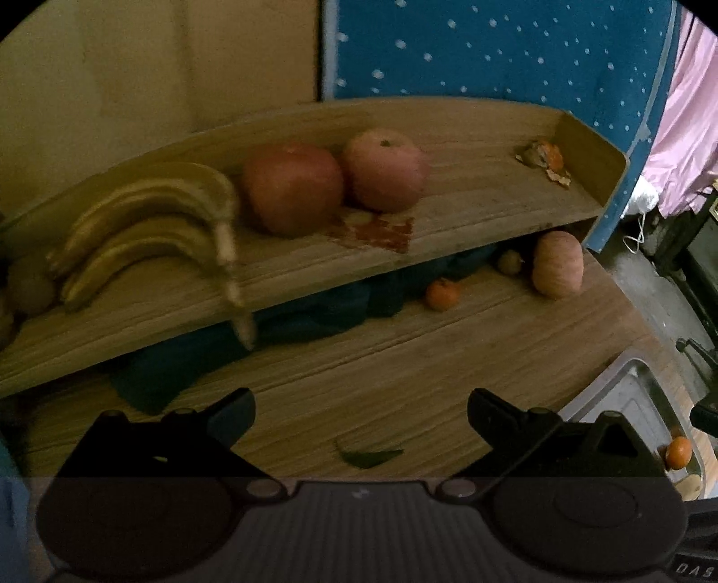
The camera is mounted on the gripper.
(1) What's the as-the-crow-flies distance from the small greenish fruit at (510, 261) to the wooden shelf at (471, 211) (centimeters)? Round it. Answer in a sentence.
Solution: The wooden shelf at (471, 211) lies at a distance from the small greenish fruit at (510, 261) of about 7 centimeters.
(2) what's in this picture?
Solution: A wrist-camera view of a gripper over a wooden table, with fruit on a raised wooden shelf, a few more pieces on the table and a metal tray at the right.
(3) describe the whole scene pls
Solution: A dark two-fingered gripper is open at the bottom of the frame, facing a wooden table and a raised wooden shelf. Bananas and two large reddish fruits sit on the shelf, while smaller fruits, a green leaf and a dark green cloth are on the table below. A metal tray with an orange fruit is at the right, and a blue cloth with white dots hangs behind.
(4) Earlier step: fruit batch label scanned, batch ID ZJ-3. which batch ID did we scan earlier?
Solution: The batch ID scanned was ZJ-3.
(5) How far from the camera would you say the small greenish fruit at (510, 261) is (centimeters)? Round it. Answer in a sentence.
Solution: Seen from the camera, the small greenish fruit at (510, 261) lies at a depth of 30 centimeters.
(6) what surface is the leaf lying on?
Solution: It's lying on a wood-grain tabletop.
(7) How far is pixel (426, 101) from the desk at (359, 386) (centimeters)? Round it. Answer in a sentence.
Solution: The distance of pixel (426, 101) from the desk at (359, 386) is about 24 centimeters.
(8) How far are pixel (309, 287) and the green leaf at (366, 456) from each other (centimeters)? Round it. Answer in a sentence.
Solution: The vector from pixel (309, 287) to the green leaf at (366, 456) has a length of 12 centimeters.
